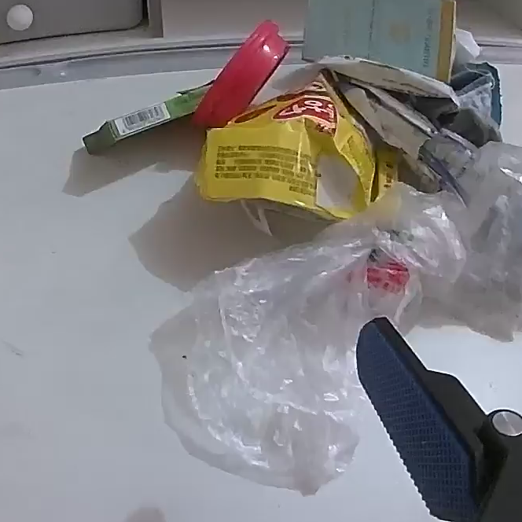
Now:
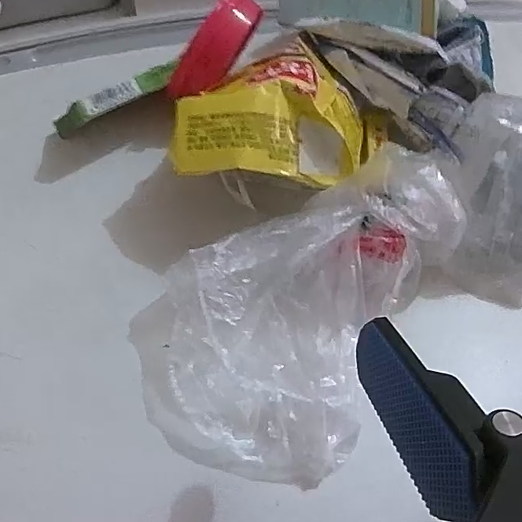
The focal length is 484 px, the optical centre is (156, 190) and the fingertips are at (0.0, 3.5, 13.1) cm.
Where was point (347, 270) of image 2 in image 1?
[354, 297]
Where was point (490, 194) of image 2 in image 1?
[489, 235]
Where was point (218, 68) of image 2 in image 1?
[244, 98]
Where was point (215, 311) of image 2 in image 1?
[233, 328]
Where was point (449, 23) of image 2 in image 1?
[463, 68]
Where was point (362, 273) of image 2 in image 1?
[368, 300]
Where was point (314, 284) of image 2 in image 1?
[324, 308]
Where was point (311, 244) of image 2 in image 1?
[324, 271]
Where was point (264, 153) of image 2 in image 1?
[285, 185]
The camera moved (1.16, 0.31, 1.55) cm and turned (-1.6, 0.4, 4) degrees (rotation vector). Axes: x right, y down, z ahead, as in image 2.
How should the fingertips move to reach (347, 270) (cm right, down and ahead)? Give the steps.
In image 1: (354, 297)
Lens distortion: too large to triangulate
Depth ≈ 17.3 cm
Right of the camera ≈ 7.3 cm
Down from the camera ≈ 3.1 cm
Offset = (right, down, depth) − fingertips = (7.3, 3.1, 17.3) − (0.0, 3.5, 13.1) = (7.3, -0.4, 4.2) cm
If I closed now, would that point be between the fingertips? no
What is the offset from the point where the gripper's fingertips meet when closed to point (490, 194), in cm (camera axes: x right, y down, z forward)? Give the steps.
In image 1: (489, 235)
Lens distortion: too large to triangulate
Depth ≈ 17.2 cm
Right of the camera ≈ 14.4 cm
Down from the camera ≈ 0.2 cm
Offset = (right, down, depth) − fingertips = (14.4, 0.2, 17.2) − (0.0, 3.5, 13.1) = (14.4, -3.3, 4.1) cm
If I closed now, would that point be between the fingertips? no
